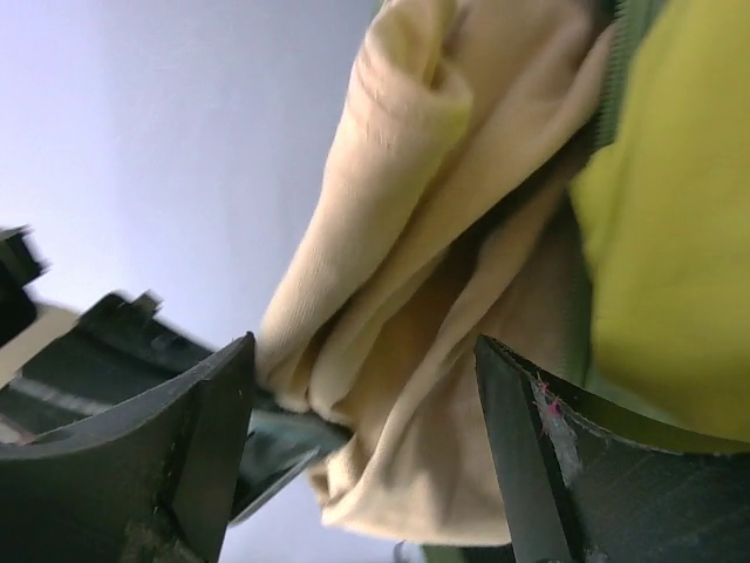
Q: Please say if the yellow garment near x=660, y=198 is on the left or right of the tool.
A: Right, that's it.
Q: distance gripper fingertips→the tan cloth near x=381, y=354 (centimetres)?
A: About 0.8 cm straight-line.
Q: Work out how far the yellow garment near x=660, y=198 is from the camera's viewpoint. Use centimetres.
A: It's roughly 9.4 cm from the lens.
